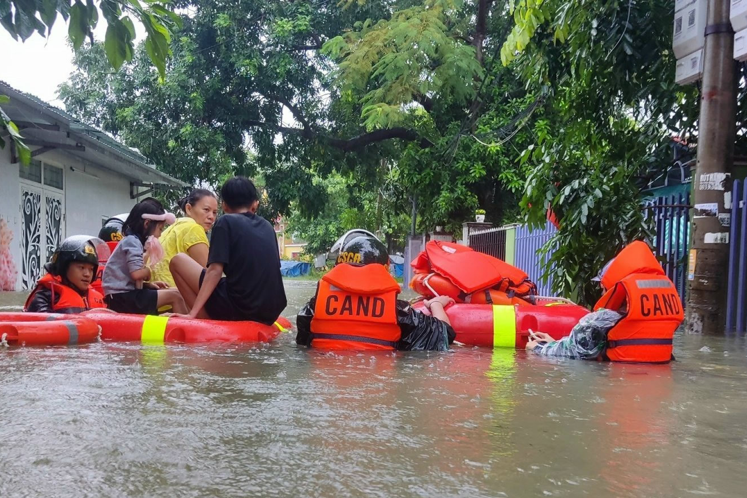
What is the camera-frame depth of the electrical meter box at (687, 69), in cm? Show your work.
Opposite edges: (703, 49), (676, 83)
Real span across the line of sight: about 44.5 cm
Span in pixels = sqrt((703 - 676)^2 + (83 - 49)^2) = 43 px
Focal length: about 820 px
Depth = focal length * real span / span in pixels = 820 * 44.5 / 43 = 848.6 cm
